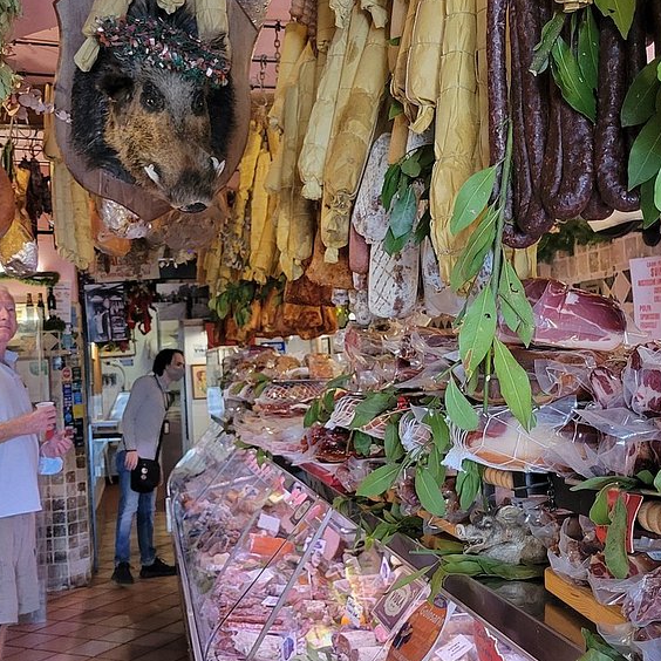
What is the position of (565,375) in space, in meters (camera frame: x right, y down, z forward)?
(0.40, 0.08, 1.44)

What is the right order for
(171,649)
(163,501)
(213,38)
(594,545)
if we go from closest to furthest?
(594,545)
(213,38)
(171,649)
(163,501)

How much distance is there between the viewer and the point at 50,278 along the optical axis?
774cm

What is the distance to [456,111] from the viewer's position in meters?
1.55

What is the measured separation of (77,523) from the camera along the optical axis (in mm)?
7938

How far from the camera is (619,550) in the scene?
1035mm

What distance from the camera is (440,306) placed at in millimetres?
1993

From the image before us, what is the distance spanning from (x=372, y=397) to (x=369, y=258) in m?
0.34

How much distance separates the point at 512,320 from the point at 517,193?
0.19 metres

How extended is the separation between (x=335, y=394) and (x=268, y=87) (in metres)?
4.27

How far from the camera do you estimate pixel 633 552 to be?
1091 mm

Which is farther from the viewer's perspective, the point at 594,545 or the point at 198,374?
the point at 198,374

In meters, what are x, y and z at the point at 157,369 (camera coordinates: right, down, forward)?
(-1.68, 0.39, 8.54)

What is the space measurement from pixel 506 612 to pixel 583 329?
1.68 ft

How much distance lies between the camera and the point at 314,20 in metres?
2.66

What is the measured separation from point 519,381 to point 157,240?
4.77 meters

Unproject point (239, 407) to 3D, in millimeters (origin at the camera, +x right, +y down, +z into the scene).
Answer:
(-626, 532, 6010)

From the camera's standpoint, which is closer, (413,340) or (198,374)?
(413,340)

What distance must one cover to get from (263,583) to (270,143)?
232cm

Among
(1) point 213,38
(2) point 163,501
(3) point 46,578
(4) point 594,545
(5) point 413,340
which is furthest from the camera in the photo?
(2) point 163,501

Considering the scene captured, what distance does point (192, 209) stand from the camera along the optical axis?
9.86 feet

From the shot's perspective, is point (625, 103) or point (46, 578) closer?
point (625, 103)

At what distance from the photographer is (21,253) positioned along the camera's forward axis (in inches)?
202
